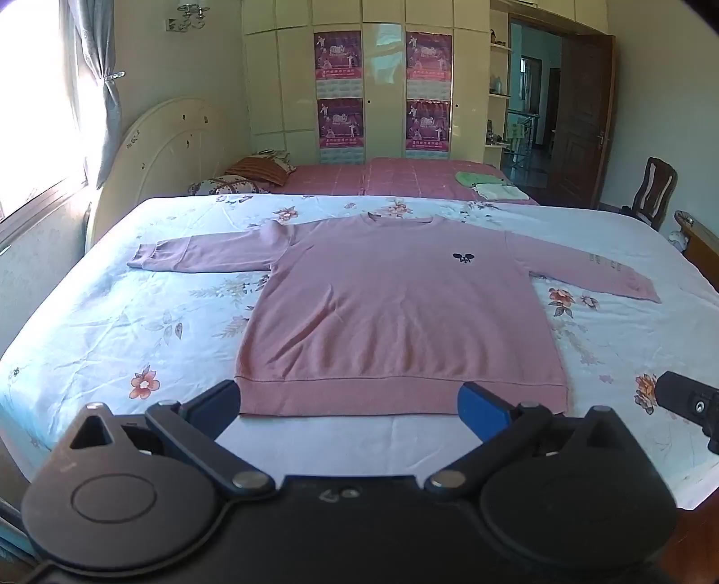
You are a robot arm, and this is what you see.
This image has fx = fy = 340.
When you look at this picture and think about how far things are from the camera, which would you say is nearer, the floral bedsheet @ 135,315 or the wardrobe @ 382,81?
The floral bedsheet
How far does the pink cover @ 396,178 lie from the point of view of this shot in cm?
184.3 cm
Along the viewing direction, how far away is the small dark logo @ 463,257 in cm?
64.4 cm
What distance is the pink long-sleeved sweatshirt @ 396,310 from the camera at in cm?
50.9 cm
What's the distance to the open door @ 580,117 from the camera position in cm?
241.5 cm
